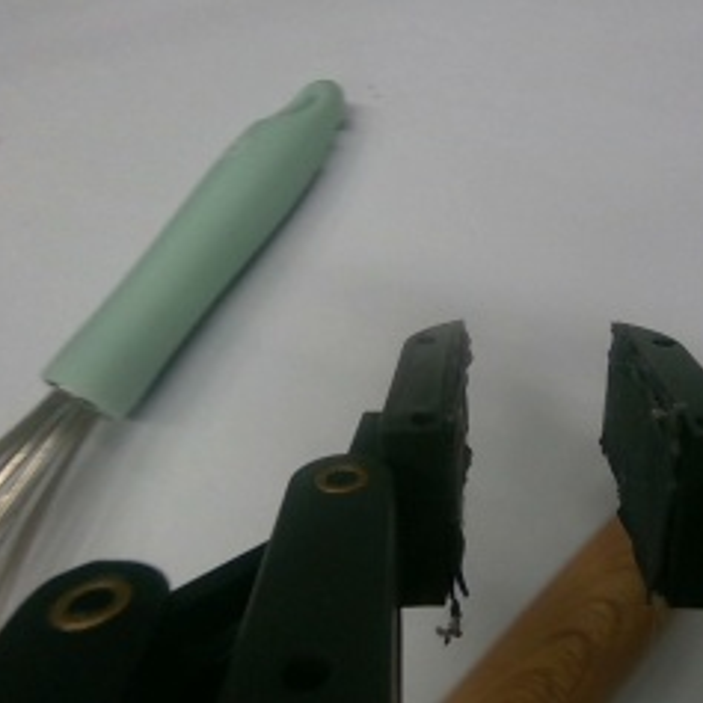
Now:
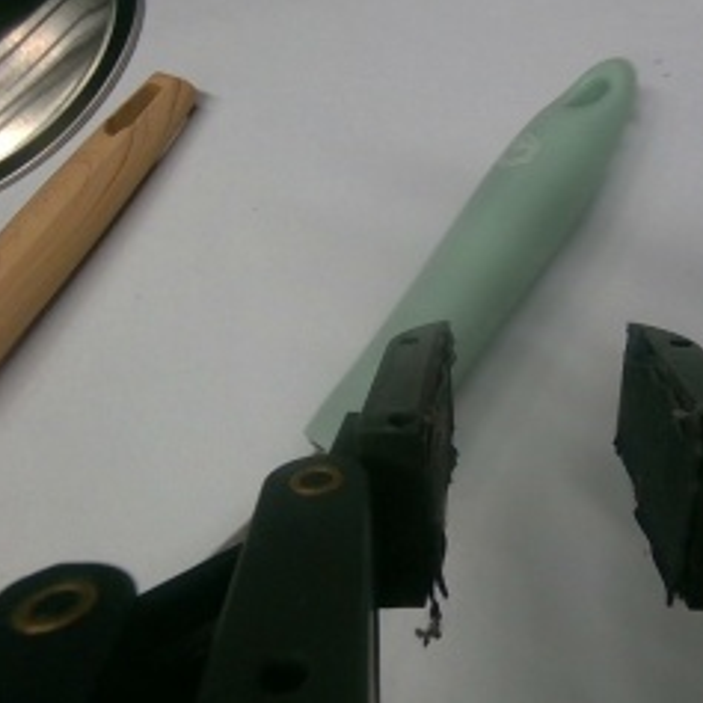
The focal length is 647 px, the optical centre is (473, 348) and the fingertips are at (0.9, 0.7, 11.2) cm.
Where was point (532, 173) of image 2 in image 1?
[251, 162]
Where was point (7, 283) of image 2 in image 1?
out of view
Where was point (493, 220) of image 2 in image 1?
[217, 200]
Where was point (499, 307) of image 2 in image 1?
[216, 283]
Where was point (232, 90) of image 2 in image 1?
[12, 132]
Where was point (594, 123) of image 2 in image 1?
[301, 124]
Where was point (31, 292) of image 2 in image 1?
out of view
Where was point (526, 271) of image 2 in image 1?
[250, 241]
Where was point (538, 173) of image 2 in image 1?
[256, 162]
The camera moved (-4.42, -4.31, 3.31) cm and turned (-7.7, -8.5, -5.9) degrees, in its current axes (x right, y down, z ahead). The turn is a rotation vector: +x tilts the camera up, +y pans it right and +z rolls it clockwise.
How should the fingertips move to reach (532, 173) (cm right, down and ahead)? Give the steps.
Same point in image 1: (251, 162)
Lens distortion: small
Without the rotation = (251, 162) rotated by (7.7, 8.5, 5.9) degrees = (370, 55)
Parallax in x = 370 - 532 = -162 px
Pixels from centre = 370 - 473 = -103 px
Depth = (focal length × move right - pixels from centre × move ahead) / parallax = (647 × (-4.42) - (-103) × 3.31) / (-162) = (-2859.74 - (-340.93)) / (-162) = -2518.81 / (-162) = 15.5 cm
Right of the camera = (x - centre x) × depth / focal length = (532 - 473) × 15.5 / 647 = 1.4 cm
Down from the camera = (y - centre y) × depth / focal length = (173 - 348) × 15.5 / 647 = -4.2 cm
Offset = (right, down, depth) - fingertips = (1.4, -4.2, 15.5) - (0.9, 0.7, 11.2) = (0.5, -4.9, 4.3) cm
Between the fingers? no
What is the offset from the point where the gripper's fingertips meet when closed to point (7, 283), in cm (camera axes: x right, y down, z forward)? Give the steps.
Same point in image 1: out of view, so can't triangulate
Depth ≈ 17.6 cm
Right of the camera = (x - centre x) × depth / focal length = (7 - 473) × 17.6 / 647 = -12.7 cm
Down from the camera = (y - centre y) × depth / focal length = (283 - 348) × 17.6 / 647 = -1.8 cm
Offset = (right, down, depth) - fingertips = (-12.7, -1.8, 17.6) - (0.9, 0.7, 11.2) = (-13.6, -2.5, 6.4) cm
Between the fingers? no
